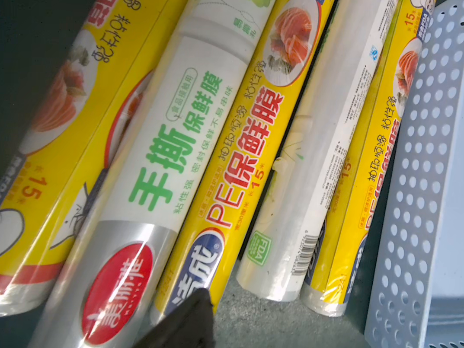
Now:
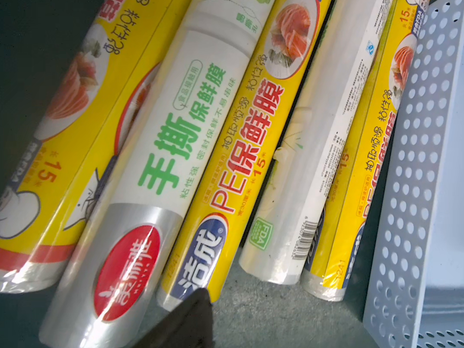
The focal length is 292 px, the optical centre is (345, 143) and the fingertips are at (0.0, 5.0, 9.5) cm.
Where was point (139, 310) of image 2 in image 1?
[130, 331]
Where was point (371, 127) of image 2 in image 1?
[374, 135]
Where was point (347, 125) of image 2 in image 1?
[350, 134]
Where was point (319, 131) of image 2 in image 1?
[320, 140]
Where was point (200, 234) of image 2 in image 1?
[195, 250]
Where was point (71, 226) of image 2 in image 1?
[58, 244]
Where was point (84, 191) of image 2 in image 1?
[72, 207]
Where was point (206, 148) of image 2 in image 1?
[202, 160]
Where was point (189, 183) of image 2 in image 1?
[183, 197]
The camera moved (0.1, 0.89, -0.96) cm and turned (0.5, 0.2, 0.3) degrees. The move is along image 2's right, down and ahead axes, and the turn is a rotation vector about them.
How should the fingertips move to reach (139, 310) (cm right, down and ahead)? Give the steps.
Match in image 1: (130, 331)
Lens distortion: small
Corrected for the turn = (130, 331) rotated by (-0.5, -0.2, -0.3) degrees = (128, 336)
Disparity in y = 336 - 310 = 26 px
Pixels from centre = 336 - 143 = 193 px
Depth = (focal length * move down - pixels from centre * move ahead) / disparity = (292 * 0.89 - 193 * (-0.96)) / 26 = (259.88 - (-185.28)) / 26 = 445.16 / 26 = 17.1 cm
Right of the camera ≈ -12.1 cm
Down from the camera ≈ 9.2 cm
Offset = (right, down, depth) - fingertips = (-12.1, 9.2, 17.1) - (0.0, 5.0, 9.5) = (-12.1, 4.2, 7.6) cm
Between the fingers? no
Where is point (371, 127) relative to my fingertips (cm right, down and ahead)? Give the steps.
Match in image 1: (374, 135)
Lens distortion: small
Corrected for the turn = (374, 135) rotated by (-0.5, -0.2, -0.3) degrees = (373, 137)
Disparity in y = 137 - 127 = 10 px
Pixels from centre = 137 - 143 = -6 px
Depth = (focal length * move down - pixels from centre * move ahead) / disparity = (292 * 0.89 - (-6) * (-0.96)) / 10 = (259.88 - 5.76) / 10 = 254.12 / 10 = 25.4 cm
Right of the camera = (x - centre x) * depth / focal length = (371 - 345) * 25.4 / 292 = 2.3 cm
Down from the camera = (y - centre y) * depth / focal length = (127 - 143) * 25.4 / 292 = -1.4 cm
Offset = (right, down, depth) - fingertips = (2.3, -1.4, 25.4) - (0.0, 5.0, 9.5) = (2.3, -6.4, 15.9) cm
Between the fingers? no
